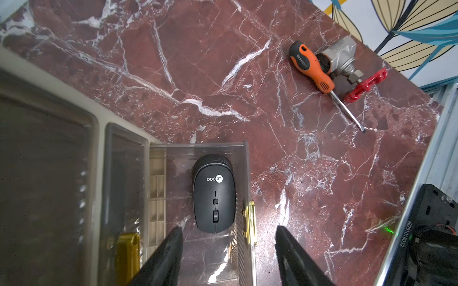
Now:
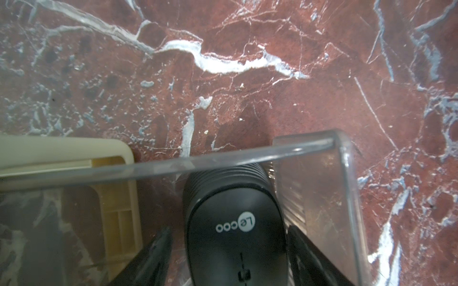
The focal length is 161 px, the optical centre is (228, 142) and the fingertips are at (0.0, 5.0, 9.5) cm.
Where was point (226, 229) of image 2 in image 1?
[210, 180]
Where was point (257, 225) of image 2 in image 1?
[223, 180]
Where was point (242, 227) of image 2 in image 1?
[217, 180]
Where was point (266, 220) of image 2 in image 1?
[226, 179]
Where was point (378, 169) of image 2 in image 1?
[279, 163]
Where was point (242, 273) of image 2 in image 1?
[214, 200]
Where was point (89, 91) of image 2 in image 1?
[144, 118]
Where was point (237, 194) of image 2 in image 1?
[216, 167]
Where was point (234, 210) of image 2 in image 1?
[214, 173]
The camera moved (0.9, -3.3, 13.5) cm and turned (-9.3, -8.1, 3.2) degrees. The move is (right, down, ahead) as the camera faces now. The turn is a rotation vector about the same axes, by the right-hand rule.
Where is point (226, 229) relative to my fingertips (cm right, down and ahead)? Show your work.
In image 1: (210, 180)
Lens distortion: small
Corrected for the turn = (210, 180) rotated by (9.3, 8.1, -3.2) degrees = (234, 153)
Disparity in y = 153 - 229 = -76 px
Pixels from centre = 153 - 142 = 11 px
Depth = (focal length * move down - pixels from centre * move ahead) / disparity = (161 * (-3.3) - 11 * 13.5) / (-76) = (-531.3 - 148.5) / (-76) = -679.8 / (-76) = 8.9 cm
Right of the camera ≈ -0.1 cm
Down from the camera ≈ 4.5 cm
From the fingertips = (right, down, depth) - fingertips = (-0.1, 4.5, 8.9) - (0.0, 5.0, 9.5) = (-0.1, -0.5, -0.6) cm
If I closed now, would that point be between the fingertips? yes
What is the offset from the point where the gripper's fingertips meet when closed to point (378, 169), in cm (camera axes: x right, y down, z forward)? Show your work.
In image 1: (279, 163)
Lens distortion: small
Corrected for the turn = (279, 163) rotated by (9.3, 8.1, -3.2) degrees = (305, 133)
Disparity in x = 305 - 378 = -73 px
Pixels from centre = 305 - 228 = 77 px
Depth = (focal length * move right - pixels from centre * move ahead) / disparity = (161 * 0.9 - 77 * 13.5) / (-73) = (144.9 - 1039.5) / (-73) = -894.6 / (-73) = 12.3 cm
Right of the camera = (x - centre x) * depth / focal length = (378 - 228) * 12.3 / 161 = 11.5 cm
Down from the camera = (y - centre y) * depth / focal length = (169 - 142) * 12.3 / 161 = 2.1 cm
From the fingertips = (right, down, depth) - fingertips = (11.5, 2.1, 12.3) - (0.0, 5.0, 9.5) = (11.5, -2.9, 2.8) cm
If I closed now, would that point be between the fingertips? no
